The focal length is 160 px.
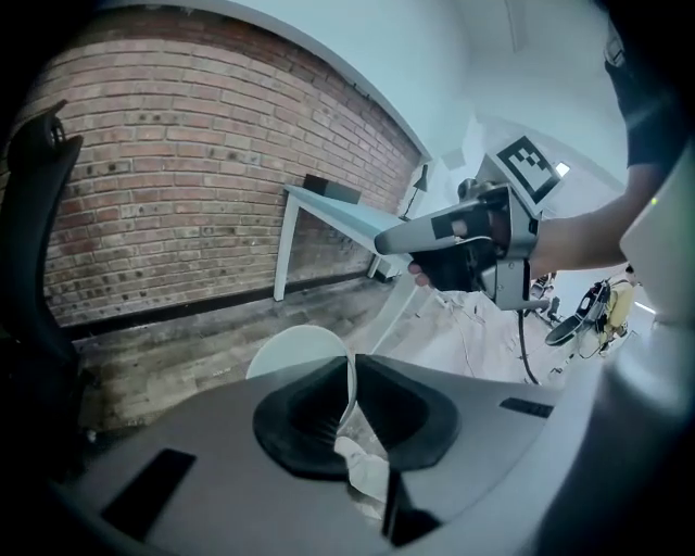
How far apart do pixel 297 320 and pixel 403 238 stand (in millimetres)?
1014

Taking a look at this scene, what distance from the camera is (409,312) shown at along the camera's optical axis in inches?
61.56

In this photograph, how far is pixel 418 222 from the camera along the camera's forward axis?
0.435 feet

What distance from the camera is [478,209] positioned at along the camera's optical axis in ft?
0.364

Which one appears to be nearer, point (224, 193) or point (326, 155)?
point (224, 193)

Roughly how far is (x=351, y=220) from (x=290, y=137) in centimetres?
58.3

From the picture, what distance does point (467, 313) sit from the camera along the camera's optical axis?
2.021m

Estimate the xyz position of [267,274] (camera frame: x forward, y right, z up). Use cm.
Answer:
(99.5, -52.9, 0.5)

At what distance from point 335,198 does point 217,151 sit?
0.571m

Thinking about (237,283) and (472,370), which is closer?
(237,283)

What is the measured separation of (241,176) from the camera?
0.596 metres

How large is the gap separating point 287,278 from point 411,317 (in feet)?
3.774

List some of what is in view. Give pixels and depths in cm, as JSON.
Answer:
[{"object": "cup", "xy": [292, 352], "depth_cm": 11.3}]

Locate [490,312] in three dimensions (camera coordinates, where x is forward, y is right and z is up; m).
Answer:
(2.430, 2.560, -0.682)

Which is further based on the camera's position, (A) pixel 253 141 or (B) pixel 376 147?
(B) pixel 376 147

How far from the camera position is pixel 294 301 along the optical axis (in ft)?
3.804

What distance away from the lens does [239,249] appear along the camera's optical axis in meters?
0.779

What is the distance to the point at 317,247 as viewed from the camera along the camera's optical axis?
1176mm
